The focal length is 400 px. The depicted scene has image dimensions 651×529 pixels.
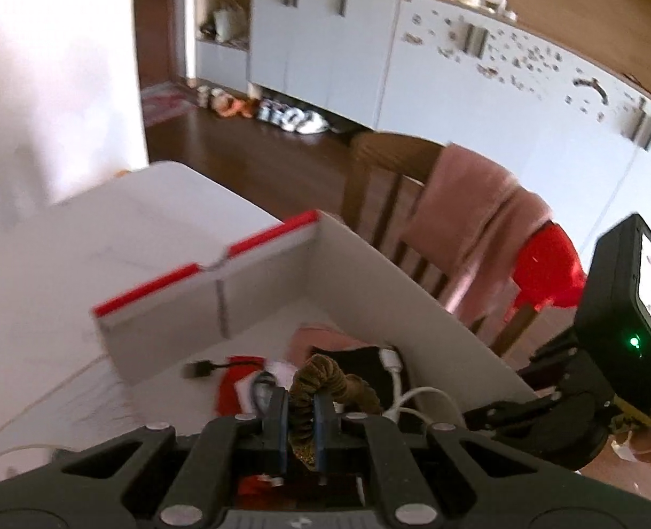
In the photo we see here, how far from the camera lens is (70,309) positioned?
35.8 centimetres

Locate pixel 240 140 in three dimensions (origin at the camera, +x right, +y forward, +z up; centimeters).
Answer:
(-48.3, 220.5, 72.3)

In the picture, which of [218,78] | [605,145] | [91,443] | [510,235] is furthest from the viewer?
[218,78]

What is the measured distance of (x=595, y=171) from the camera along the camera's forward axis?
1405mm

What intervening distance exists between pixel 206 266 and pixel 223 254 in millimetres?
17

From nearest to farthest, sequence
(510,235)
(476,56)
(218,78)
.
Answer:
(510,235), (476,56), (218,78)

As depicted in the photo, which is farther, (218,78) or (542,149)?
(218,78)

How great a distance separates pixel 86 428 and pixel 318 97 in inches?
86.74

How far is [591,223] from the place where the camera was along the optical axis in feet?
5.01

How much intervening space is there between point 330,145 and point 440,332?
213.2cm

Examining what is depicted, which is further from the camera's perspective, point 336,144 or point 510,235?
point 336,144

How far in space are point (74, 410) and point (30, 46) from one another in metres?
1.05

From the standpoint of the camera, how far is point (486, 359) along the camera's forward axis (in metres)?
0.26

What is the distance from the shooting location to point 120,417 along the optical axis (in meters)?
0.29

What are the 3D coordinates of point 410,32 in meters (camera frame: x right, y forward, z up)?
(0.410, 1.618, 1.089)

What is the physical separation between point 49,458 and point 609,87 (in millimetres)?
1885

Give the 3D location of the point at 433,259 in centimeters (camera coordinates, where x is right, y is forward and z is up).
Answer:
(20.0, 72.6, 1.2)

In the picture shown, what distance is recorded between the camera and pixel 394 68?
1780 millimetres

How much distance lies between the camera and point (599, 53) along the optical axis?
51.39 inches

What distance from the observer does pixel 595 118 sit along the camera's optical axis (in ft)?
4.24

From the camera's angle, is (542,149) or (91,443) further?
(542,149)

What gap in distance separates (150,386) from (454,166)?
56.6 centimetres

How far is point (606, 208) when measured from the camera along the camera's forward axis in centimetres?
144.2
